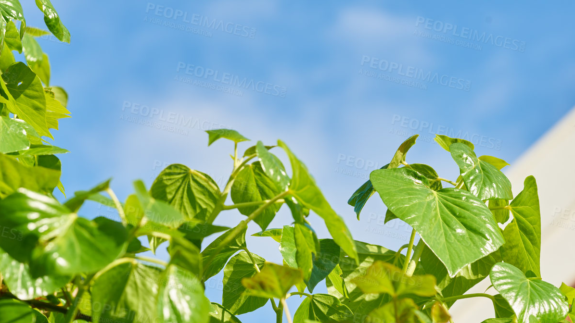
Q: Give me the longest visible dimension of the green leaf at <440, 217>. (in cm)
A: 8.7 centimetres
